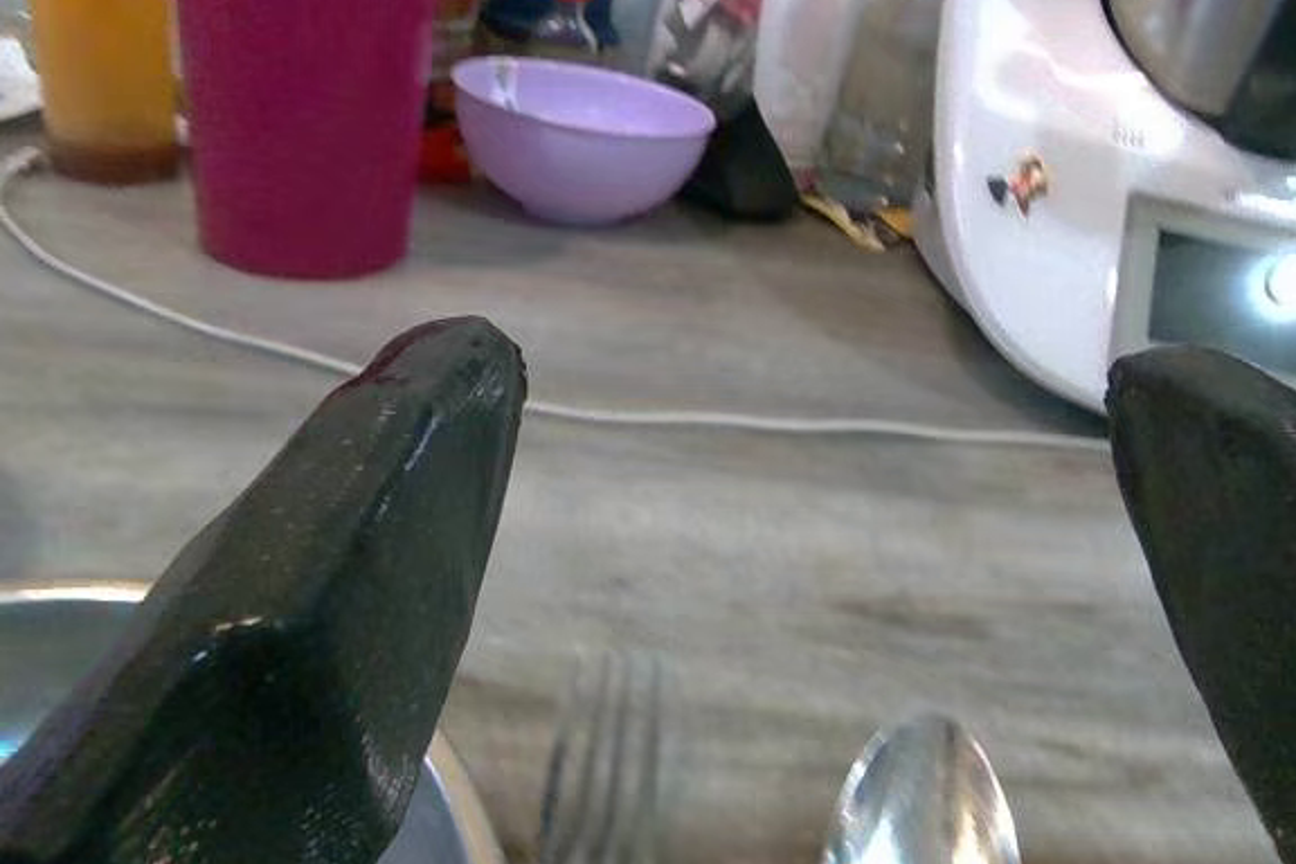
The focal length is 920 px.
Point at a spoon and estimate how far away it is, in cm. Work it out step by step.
Location: (923, 802)
Endpoints: (840, 789), (1002, 789)
Size in the image = 1002 - 840 = 162 px
Real size: about 3.5 cm
Distance = focal length * real size / size in the image = 920 * 3.5 / 162 = 19.9 cm
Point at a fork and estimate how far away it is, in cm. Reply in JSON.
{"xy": [597, 777], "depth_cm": 19.3}
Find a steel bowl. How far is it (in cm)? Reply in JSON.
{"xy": [46, 631], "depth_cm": 17.1}
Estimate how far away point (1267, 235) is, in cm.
40.1
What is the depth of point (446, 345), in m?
0.088
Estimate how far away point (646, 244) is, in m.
0.488
